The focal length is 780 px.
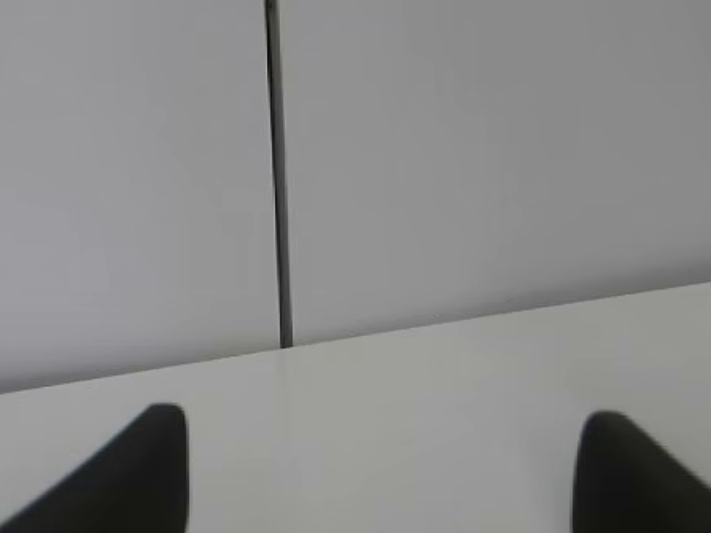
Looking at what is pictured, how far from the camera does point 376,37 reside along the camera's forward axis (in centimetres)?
47.3

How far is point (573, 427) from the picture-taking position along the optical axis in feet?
1.560

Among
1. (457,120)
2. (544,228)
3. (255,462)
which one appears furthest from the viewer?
(544,228)

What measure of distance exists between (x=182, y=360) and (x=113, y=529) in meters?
0.465

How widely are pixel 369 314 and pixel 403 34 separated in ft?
0.660

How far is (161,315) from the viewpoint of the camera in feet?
1.713

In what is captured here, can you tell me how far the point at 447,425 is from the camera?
1.559 ft

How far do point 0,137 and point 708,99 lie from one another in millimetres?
482

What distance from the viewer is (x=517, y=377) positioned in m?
0.518

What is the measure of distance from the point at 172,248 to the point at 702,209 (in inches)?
16.36

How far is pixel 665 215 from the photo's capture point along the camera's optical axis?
616 mm

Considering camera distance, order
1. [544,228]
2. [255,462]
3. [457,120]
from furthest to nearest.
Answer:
[544,228] → [457,120] → [255,462]

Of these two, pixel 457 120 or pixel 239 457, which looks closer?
pixel 239 457

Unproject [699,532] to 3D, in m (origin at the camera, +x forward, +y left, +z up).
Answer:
(0.086, -0.037, -0.029)

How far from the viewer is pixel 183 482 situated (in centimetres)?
11.8

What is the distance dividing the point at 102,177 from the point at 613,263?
0.392 m

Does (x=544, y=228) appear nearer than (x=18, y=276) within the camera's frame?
No

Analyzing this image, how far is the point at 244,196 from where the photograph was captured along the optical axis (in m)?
0.496

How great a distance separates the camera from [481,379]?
0.517 m

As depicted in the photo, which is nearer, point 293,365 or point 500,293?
point 293,365

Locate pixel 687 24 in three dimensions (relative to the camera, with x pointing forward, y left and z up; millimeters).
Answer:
(539, -232, 169)

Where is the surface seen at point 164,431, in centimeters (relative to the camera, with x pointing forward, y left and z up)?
(10.6, 2.5, -2.2)

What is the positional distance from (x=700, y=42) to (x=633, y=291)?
20.5cm
